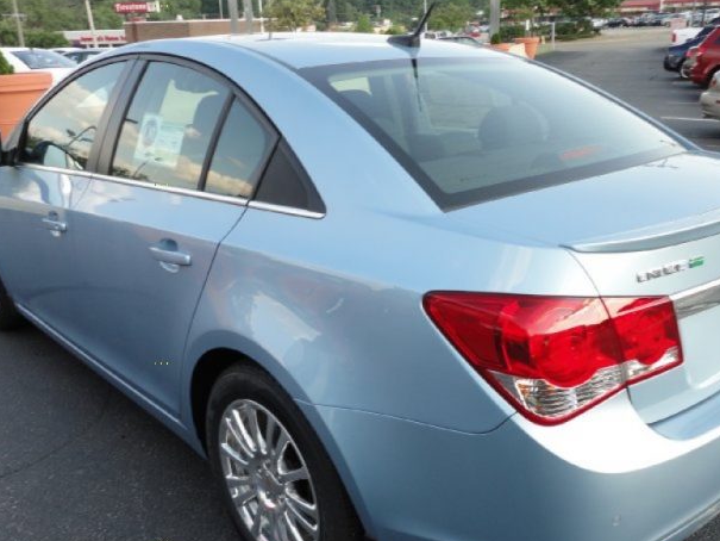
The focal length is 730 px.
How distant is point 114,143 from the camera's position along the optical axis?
119 inches

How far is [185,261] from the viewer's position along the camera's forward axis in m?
2.37

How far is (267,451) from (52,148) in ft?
6.75

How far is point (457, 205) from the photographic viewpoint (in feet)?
6.22

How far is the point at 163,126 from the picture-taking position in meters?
2.80

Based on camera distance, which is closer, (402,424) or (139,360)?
(402,424)

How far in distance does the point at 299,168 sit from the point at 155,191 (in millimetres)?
763

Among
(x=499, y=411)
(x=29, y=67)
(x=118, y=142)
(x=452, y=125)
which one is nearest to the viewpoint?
(x=499, y=411)

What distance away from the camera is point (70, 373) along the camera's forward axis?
3965 mm

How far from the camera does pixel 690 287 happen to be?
5.60ft

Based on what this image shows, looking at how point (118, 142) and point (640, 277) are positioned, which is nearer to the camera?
point (640, 277)

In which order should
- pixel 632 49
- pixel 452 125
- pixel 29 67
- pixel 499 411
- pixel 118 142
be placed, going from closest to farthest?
pixel 499 411 < pixel 452 125 < pixel 118 142 < pixel 29 67 < pixel 632 49

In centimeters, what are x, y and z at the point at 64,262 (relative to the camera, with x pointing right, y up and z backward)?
(-130, 3, -328)

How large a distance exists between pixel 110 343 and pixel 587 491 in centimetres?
214

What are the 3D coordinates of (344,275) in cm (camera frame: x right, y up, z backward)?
(-4, -1, -186)

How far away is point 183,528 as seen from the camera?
8.64 feet

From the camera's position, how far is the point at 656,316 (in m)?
1.65

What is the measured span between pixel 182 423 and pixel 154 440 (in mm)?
719

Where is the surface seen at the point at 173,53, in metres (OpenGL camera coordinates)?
(-0.70, 0.82, -2.83)

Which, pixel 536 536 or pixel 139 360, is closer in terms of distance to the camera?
pixel 536 536

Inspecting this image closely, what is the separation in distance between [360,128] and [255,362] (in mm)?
751

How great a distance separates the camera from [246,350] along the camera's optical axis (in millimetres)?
2110

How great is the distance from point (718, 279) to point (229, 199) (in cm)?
145
